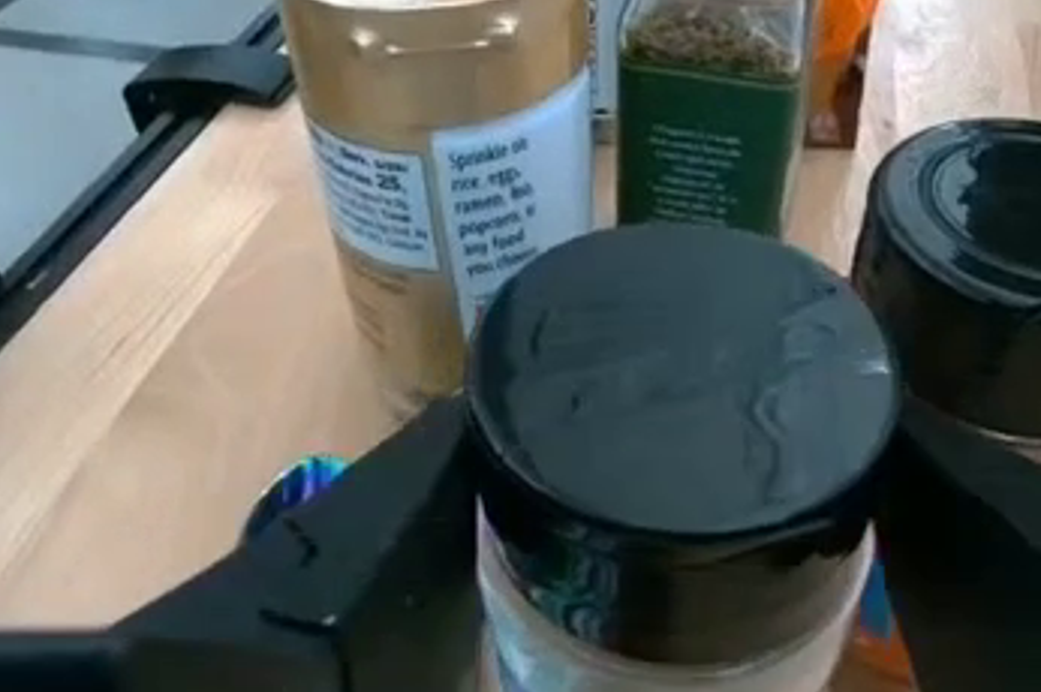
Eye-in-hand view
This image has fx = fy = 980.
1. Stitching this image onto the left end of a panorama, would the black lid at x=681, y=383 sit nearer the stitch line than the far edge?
Yes
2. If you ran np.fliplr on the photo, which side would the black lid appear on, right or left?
Left
